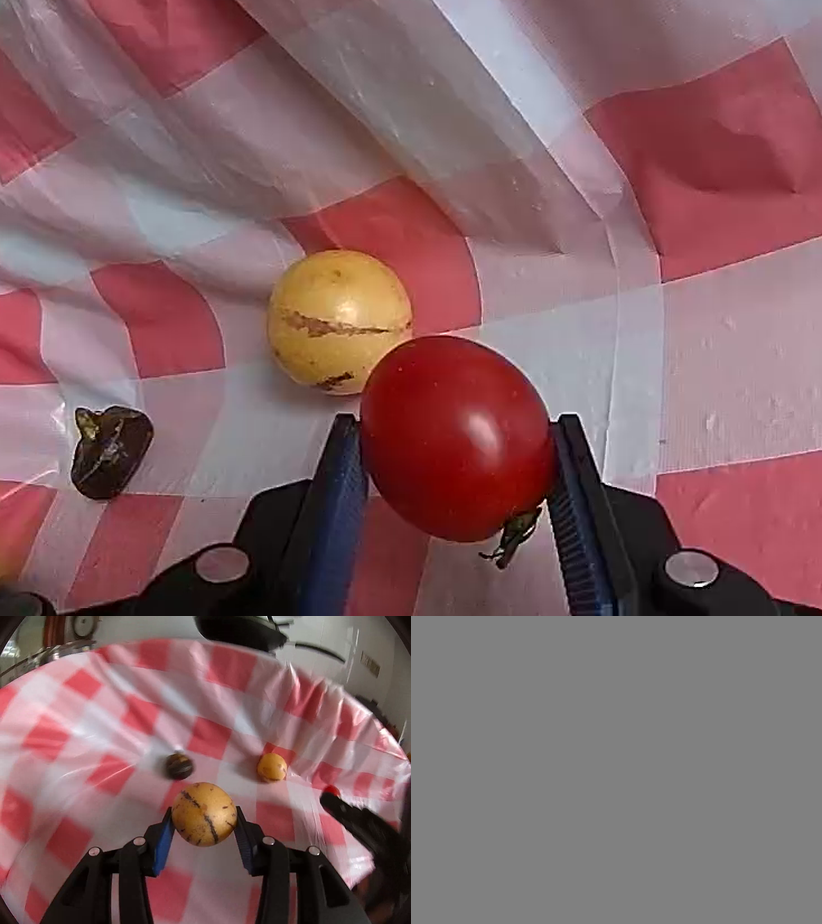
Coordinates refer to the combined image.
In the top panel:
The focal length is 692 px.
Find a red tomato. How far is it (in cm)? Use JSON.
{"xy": [458, 437], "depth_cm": 10.7}
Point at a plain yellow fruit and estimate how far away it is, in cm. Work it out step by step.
Pixel: (338, 320)
Edges: (286, 373), (383, 264)
Apparent size = √((383 − 286)² + (373 − 264)²) = 146 px
True size ≈ 4.2 cm
Distance from the camera = focal length × true size ÷ apparent size = 692 × 4.2 ÷ 146 = 19.9 cm
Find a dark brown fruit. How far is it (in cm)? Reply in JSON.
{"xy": [108, 449], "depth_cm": 24.1}
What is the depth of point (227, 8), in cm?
15.7
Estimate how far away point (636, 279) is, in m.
0.18
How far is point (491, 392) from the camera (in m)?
0.11
